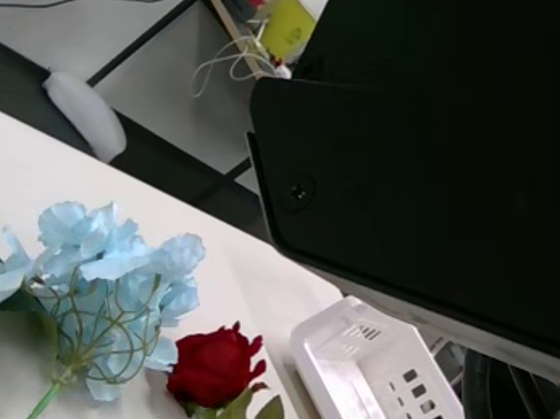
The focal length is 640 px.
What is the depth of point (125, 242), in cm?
38.9
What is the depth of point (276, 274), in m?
0.931
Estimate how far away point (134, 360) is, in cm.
42.0
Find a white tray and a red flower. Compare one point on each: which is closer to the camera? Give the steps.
White tray: pixel (389, 413), depth: about 92.7 cm
Red flower: pixel (220, 366), depth: about 51.6 cm
Comparison: 51.6 < 92.7
Closer to the camera: red flower
